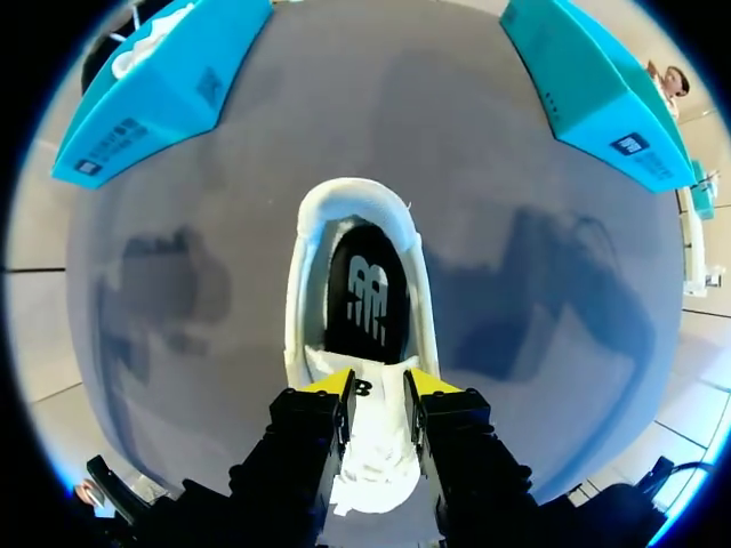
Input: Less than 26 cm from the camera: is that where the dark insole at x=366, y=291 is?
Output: Yes.
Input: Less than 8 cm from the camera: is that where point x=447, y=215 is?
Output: No.
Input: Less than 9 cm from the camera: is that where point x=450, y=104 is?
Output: No.
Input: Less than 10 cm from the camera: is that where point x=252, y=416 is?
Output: No.
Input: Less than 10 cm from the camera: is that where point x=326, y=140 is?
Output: No.
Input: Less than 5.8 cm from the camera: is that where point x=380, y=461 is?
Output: No.
